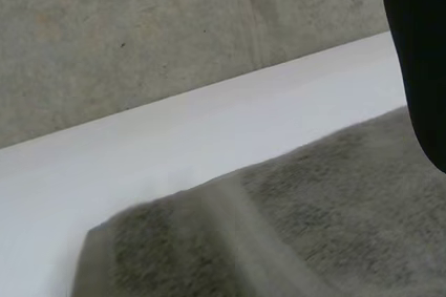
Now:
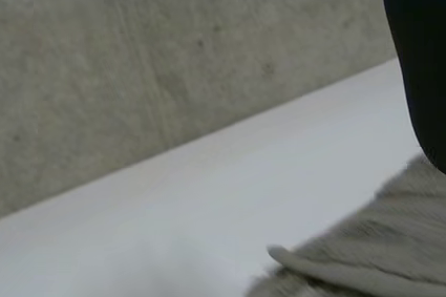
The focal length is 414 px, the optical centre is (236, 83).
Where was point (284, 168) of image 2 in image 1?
[382, 85]
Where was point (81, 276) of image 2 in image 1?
[199, 155]
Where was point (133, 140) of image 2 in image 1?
[225, 57]
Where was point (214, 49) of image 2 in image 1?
out of view
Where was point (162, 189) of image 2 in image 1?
[258, 98]
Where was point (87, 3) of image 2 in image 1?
out of view
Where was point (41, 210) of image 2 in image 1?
[144, 111]
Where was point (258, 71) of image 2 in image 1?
[347, 2]
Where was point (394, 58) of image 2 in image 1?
out of view
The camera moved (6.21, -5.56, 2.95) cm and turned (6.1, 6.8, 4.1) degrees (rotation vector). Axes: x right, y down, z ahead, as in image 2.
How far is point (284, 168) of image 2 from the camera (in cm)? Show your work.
Match in image 1: (382, 85)
Lens distortion: small
With the camera's turn undone = (382, 85) rotated by (-6.1, -6.8, -4.1) degrees = (331, 120)
Disparity in y = 120 − 168 = -48 px
Pixels from centre = 120 − 83 = 37 px
Depth = (focal length × move down − pixels from centre × move ahead) ÷ disparity = (414 × (-5.56) − 37 × 2.95) ÷ (-48) = (-2301.84 − 109.15) ÷ (-48) = -2410.99 ÷ (-48) = 50.2 cm
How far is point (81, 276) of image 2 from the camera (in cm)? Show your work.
Match in image 1: (199, 155)
Lens distortion: small
With the camera's turn undone = (199, 155) rotated by (-6.1, -6.8, -4.1) degrees = (154, 208)
Disparity in x = 154 − 81 = 73 px
Pixels from centre = 154 − 236 = -82 px
Depth = (focal length × move right − pixels from centre × move ahead) ÷ disparity = (414 × 6.21 − (-82) × 2.95) ÷ 73 = (2570.94 − (-241.9)) ÷ 73 = 2812.84 ÷ 73 = 38.5 cm
